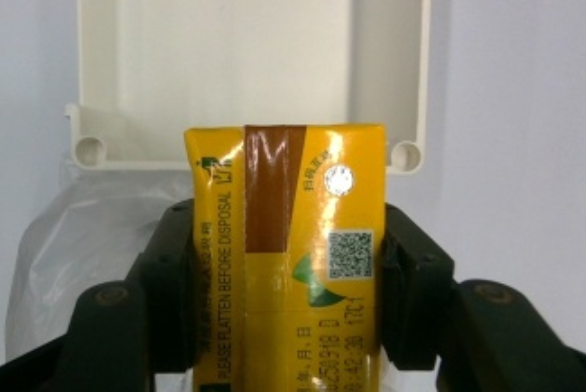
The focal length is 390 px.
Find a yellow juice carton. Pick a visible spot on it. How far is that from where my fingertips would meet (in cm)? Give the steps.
Where the fingertips would meet: pixel (288, 239), depth ≈ 11.2 cm
Yellow juice carton: pixel (291, 179), depth ≈ 7.9 cm
Ahead = object depth - fingertip depth = 7.9 - 11.2 = -3.3 cm
Right of the fingertips ≈ -0.2 cm
Down from the fingertips ≈ -1.4 cm
Distance = √(ahead² + right² + down²) = √((-3.3)² + (-0.2)² + (-1.4)²) = 3.6 cm
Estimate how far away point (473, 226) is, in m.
0.300
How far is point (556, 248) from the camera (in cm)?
30.4
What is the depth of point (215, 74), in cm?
28.2
